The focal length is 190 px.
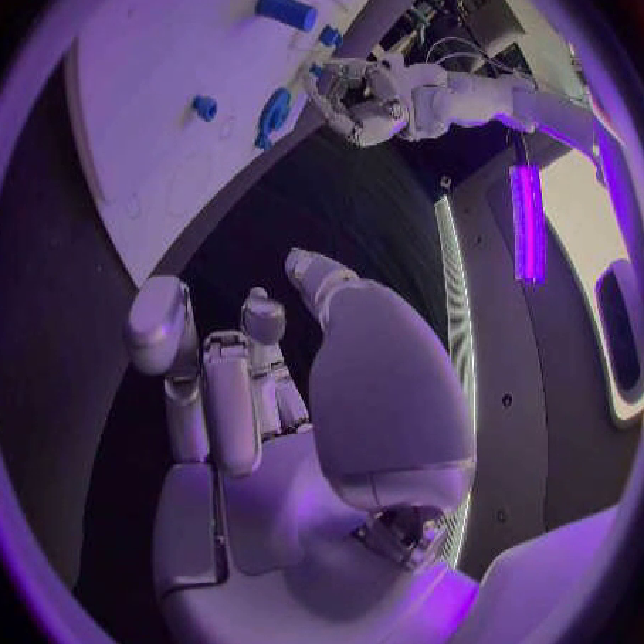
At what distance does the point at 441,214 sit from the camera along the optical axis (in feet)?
9.001

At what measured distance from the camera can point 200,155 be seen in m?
0.136

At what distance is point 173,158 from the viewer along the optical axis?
0.104 meters

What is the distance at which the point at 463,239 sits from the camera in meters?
2.246

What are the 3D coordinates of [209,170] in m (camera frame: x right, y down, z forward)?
(-0.127, -0.138, 0.168)

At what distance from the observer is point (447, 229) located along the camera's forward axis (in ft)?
8.418

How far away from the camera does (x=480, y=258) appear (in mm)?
1887

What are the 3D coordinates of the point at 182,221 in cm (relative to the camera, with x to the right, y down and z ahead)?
(-16.1, -9.3, 17.4)

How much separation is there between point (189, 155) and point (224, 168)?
0.084 meters

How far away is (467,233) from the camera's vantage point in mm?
2176

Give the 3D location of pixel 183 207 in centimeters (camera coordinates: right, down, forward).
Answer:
(-15.1, -10.1, 16.1)

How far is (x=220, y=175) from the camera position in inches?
7.76

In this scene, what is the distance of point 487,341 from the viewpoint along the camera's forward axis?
5.043 feet
